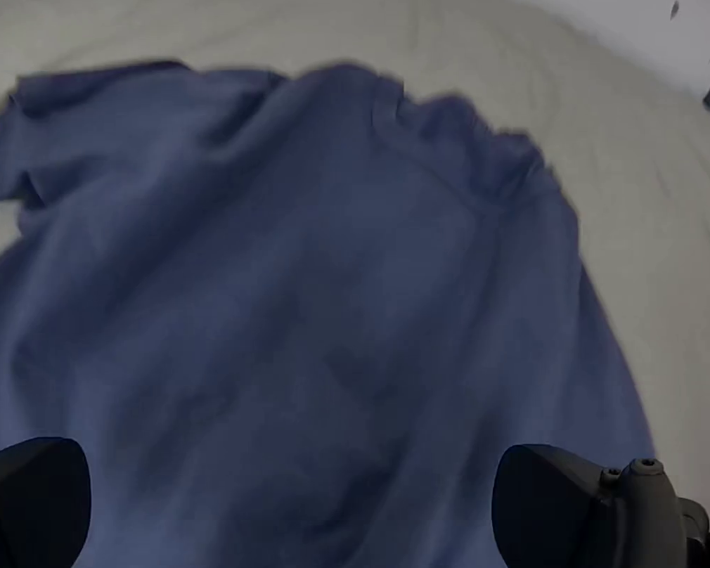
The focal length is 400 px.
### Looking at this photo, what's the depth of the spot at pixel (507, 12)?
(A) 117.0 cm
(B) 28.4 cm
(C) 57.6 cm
(C) 57.6 cm

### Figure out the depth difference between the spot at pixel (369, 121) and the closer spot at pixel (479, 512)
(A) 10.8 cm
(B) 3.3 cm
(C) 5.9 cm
(A) 10.8 cm

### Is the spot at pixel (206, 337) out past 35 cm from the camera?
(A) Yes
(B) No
(B) No

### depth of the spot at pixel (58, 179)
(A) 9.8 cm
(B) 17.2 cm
(B) 17.2 cm

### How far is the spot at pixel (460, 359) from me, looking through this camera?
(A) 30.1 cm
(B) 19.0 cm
(B) 19.0 cm

